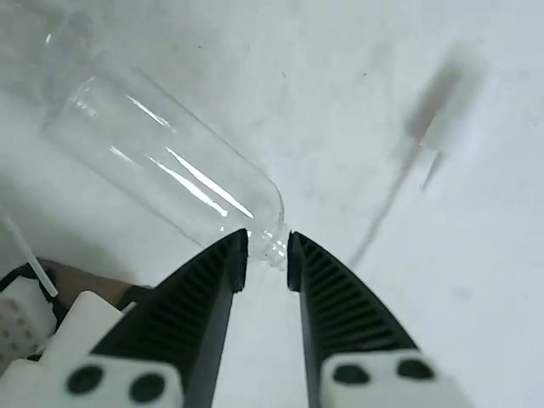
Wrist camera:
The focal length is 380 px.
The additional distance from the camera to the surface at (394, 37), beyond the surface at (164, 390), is 10.5 cm.
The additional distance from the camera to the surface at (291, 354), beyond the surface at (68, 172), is 5.5 cm.
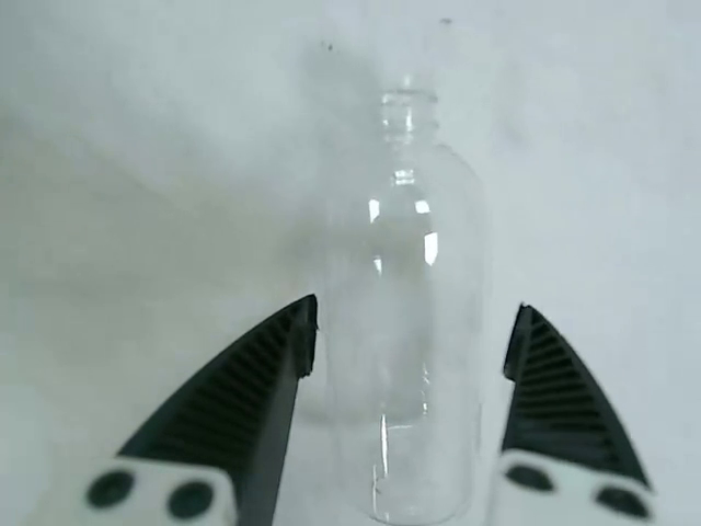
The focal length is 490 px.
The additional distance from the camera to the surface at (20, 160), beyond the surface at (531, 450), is 5.2 cm.
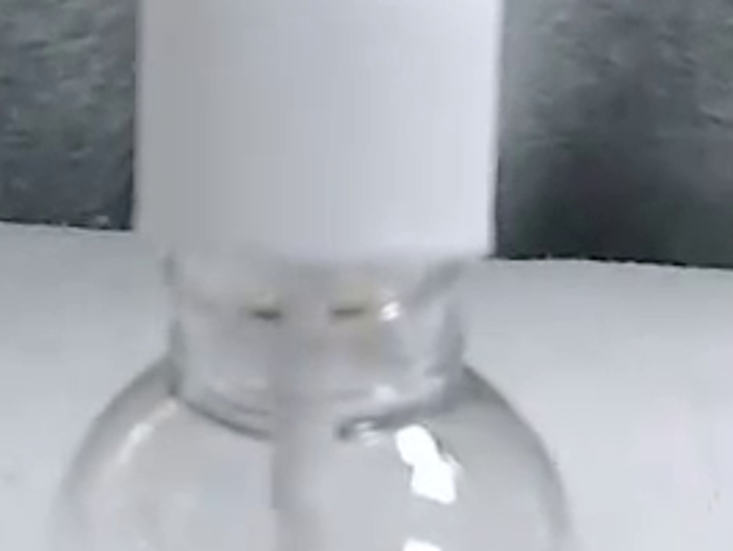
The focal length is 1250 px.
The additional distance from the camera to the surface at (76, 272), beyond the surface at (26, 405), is 4.9 cm.
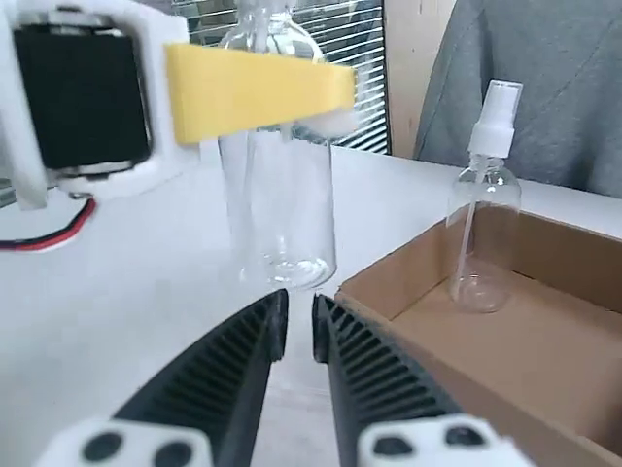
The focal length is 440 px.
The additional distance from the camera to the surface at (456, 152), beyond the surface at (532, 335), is 26.6 cm.
